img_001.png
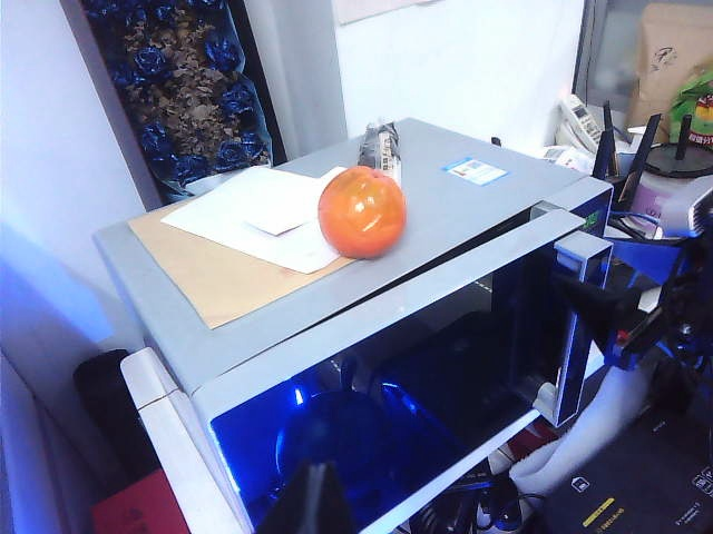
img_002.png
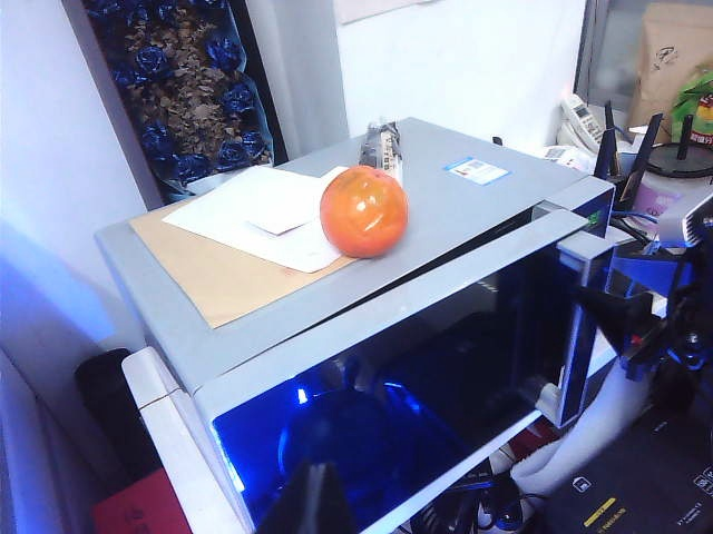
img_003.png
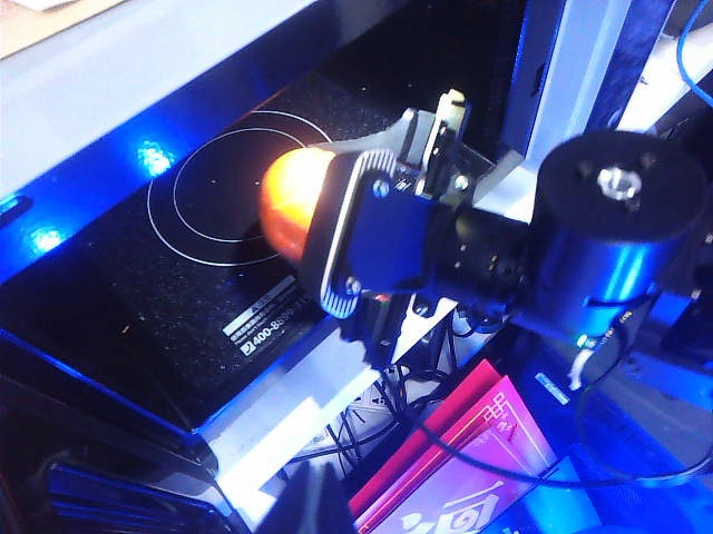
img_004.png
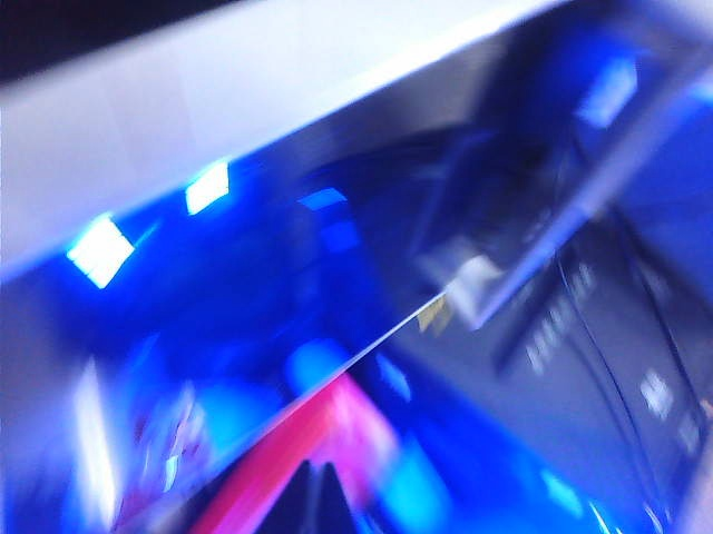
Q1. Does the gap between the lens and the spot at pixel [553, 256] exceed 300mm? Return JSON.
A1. {"answer": true}

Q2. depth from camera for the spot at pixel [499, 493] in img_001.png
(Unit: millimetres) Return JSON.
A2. {"answer_mm": 864}

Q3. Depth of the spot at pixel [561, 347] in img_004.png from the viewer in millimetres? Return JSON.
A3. {"answer_mm": 636}

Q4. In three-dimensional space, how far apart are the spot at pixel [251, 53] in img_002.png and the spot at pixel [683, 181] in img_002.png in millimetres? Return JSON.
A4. {"answer_mm": 745}

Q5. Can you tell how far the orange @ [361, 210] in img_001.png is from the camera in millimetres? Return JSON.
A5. {"answer_mm": 405}

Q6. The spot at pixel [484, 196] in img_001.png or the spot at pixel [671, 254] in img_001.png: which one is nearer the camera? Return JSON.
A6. {"answer": "spot at pixel [671, 254] in img_001.png"}

